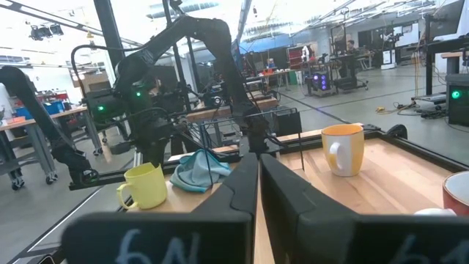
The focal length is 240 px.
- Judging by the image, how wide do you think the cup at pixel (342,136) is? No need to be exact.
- I'd say 0.08 m.
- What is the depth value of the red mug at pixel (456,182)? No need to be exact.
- About 0.25 m.
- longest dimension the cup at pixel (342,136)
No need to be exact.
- Roughly 0.12 m at its longest.
